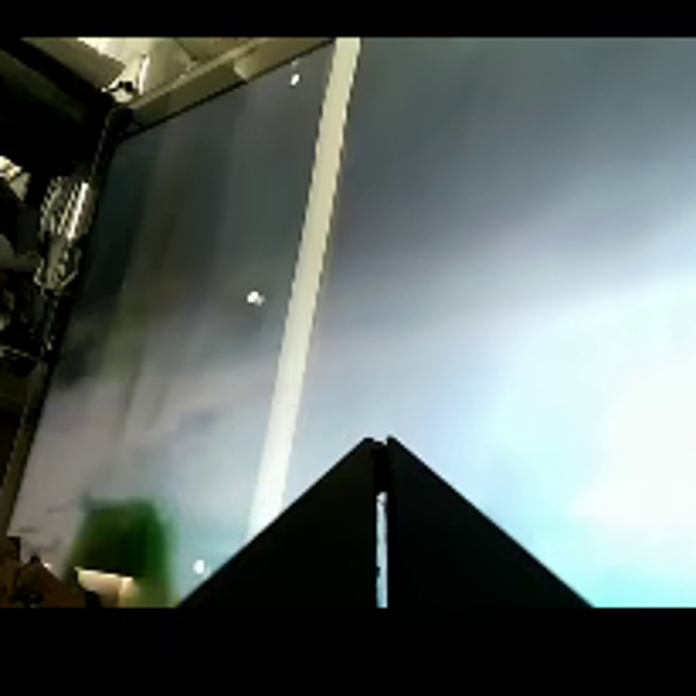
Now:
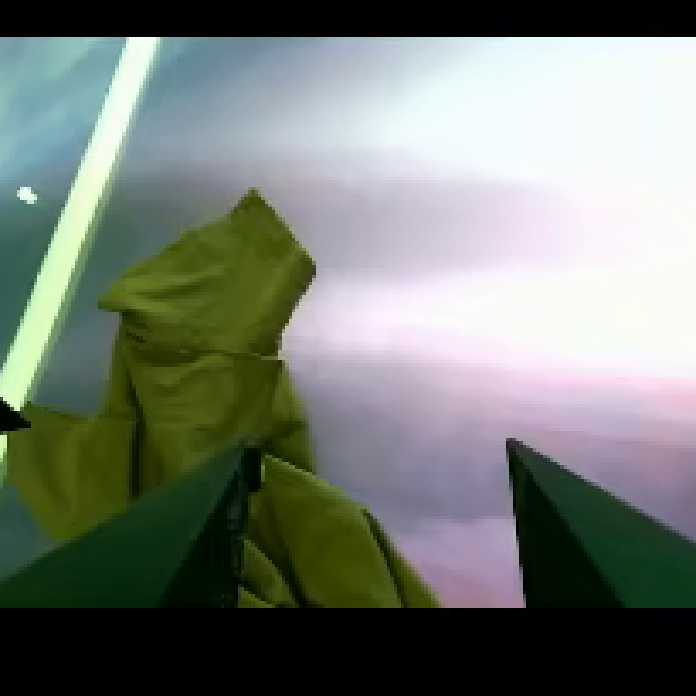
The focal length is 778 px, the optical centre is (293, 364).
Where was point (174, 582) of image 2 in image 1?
on the gripper
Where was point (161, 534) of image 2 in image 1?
on the gripper
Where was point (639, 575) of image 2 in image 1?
on the gripper
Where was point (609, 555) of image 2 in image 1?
on the gripper
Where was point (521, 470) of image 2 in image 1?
on the gripper
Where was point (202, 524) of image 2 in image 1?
on the gripper
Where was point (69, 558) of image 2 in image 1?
on the gripper
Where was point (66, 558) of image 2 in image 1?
on the gripper
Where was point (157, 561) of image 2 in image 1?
on the gripper
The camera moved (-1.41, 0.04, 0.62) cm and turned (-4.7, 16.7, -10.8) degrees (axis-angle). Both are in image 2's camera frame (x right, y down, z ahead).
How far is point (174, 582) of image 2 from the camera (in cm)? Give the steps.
In image 1: it moves with the camera, so can't triangulate
Depth ≈ 11.5 cm
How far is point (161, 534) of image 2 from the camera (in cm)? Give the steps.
In image 1: it moves with the camera, so can't triangulate
Depth ≈ 11.9 cm
